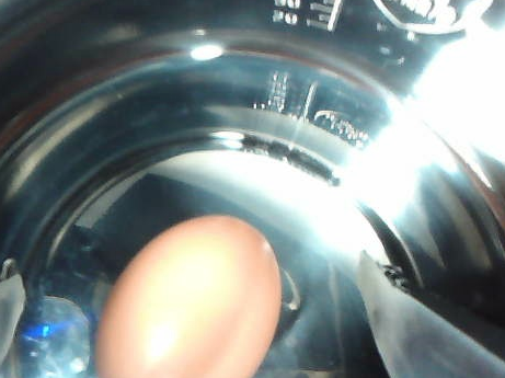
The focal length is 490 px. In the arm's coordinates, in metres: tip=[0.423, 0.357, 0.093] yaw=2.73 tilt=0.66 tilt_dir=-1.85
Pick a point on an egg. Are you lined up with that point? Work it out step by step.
Egg: pixel (189, 318)
Going straight down, the gripper lands at: (194, 274)
Offset right in the picture ≈ 0.001 m
Offset up in the picture ≈ -0.012 m
Picture right, in the arm's axes = (cos(yaw), sin(yaw)) = (cos(2.73), sin(2.73)) = (-0.916, 0.400)
Picture up, in the arm's axes = (-sin(yaw), cos(yaw)) = (-0.400, -0.916)
Move = offset right × picture right + offset up × picture up = 0.001 × (-0.916, 0.400) + (-0.012) × (-0.400, -0.916) = (0.004, 0.011) m
Goal = tip + move = (0.423, 0.357) + (0.004, 0.011) = (0.427, 0.368) m
Distance to move = √(0.004² + 0.011²) = 0.012 m
Lined up (within 0.02 m)? 0.012 < 0.02, so yes
